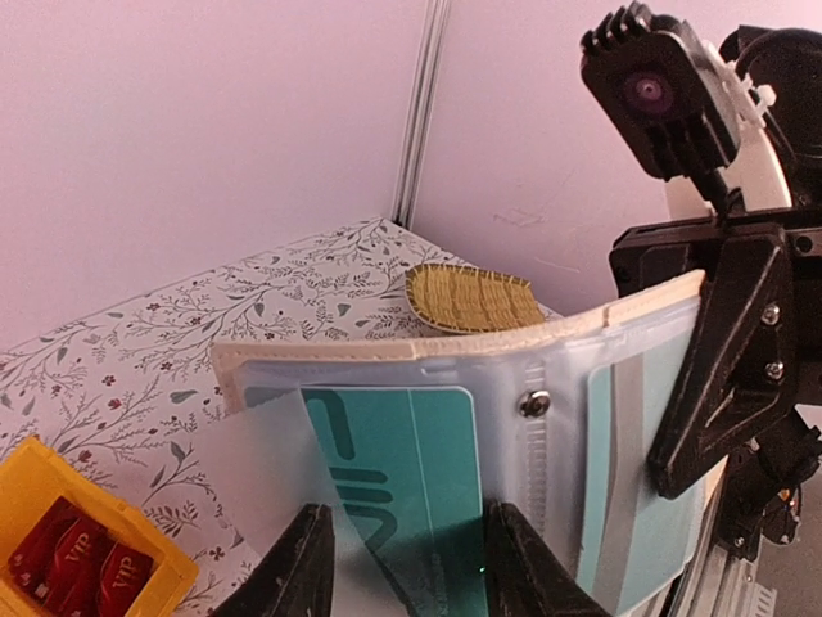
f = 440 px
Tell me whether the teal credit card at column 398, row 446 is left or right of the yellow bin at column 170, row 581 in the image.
right
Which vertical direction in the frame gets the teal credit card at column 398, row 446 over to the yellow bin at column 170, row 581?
down
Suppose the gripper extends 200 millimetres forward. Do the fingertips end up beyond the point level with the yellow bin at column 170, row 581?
yes
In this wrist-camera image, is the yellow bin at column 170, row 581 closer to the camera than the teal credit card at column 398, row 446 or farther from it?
farther
